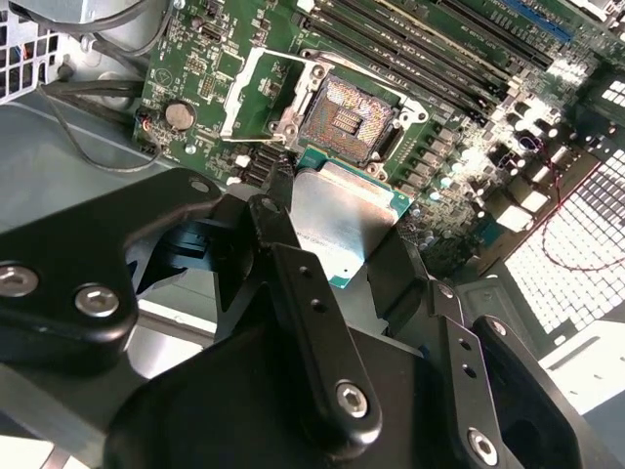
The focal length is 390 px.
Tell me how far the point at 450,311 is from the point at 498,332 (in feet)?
0.05

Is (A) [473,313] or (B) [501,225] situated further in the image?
(B) [501,225]

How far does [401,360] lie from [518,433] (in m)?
0.04

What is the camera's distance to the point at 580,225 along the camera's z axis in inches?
10.37

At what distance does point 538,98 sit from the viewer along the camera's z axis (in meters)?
0.27

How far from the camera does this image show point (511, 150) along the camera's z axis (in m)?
0.29

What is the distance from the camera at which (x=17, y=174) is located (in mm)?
229

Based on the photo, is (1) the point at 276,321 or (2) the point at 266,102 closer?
(1) the point at 276,321

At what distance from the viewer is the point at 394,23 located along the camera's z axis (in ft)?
0.81

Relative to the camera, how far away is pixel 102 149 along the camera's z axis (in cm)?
28.2

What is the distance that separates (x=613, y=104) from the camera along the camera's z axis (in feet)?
0.82

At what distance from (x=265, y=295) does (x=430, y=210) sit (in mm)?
268

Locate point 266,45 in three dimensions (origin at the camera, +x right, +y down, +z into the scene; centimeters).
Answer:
(-3.0, -12.6, 25.9)

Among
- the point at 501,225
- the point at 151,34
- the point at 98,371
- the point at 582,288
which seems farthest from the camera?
the point at 501,225

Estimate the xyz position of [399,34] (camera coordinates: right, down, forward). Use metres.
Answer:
(0.058, -0.129, 0.250)

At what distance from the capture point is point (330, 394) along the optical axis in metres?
0.06

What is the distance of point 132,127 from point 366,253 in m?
0.25

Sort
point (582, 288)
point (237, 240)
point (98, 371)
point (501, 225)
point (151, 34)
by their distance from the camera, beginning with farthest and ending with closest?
point (501, 225) → point (151, 34) → point (582, 288) → point (237, 240) → point (98, 371)

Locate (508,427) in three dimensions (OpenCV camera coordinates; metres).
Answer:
(0.050, 0.049, 0.097)

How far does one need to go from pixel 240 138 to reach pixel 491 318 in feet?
0.76

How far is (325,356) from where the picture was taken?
68 millimetres

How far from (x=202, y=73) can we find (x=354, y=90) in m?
0.11

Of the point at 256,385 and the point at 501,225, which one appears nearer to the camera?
the point at 256,385
